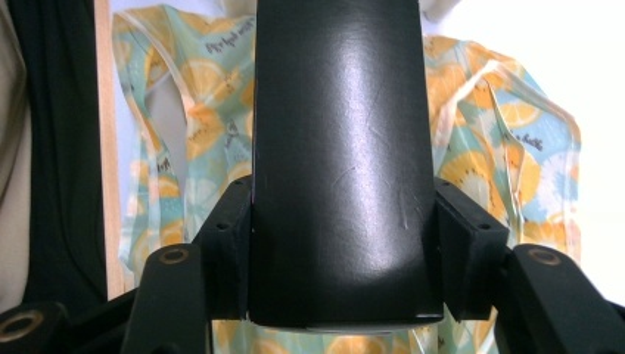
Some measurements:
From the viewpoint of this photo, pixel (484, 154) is 0.177 m away.
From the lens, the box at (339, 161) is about 0.087 m away.
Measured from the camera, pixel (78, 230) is 0.308 m away.
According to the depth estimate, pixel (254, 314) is 0.081 m from the camera.
